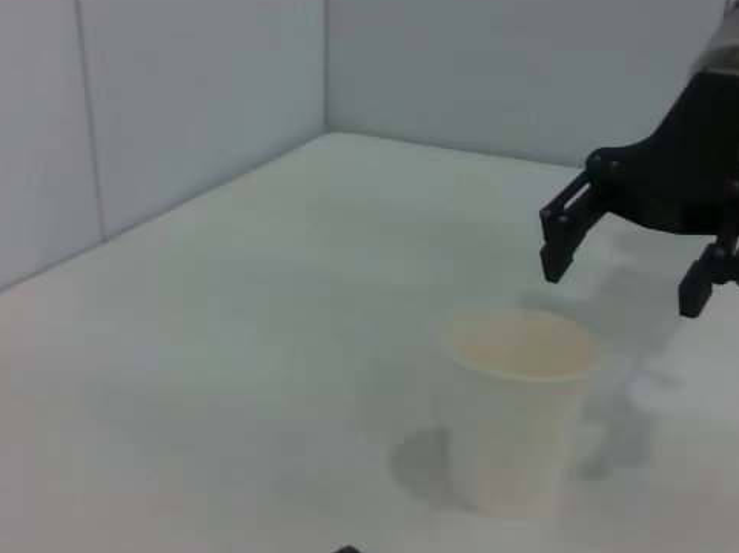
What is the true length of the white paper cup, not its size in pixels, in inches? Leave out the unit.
3.8
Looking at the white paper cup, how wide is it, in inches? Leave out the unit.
2.4
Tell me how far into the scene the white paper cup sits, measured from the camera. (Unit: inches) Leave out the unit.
16.4
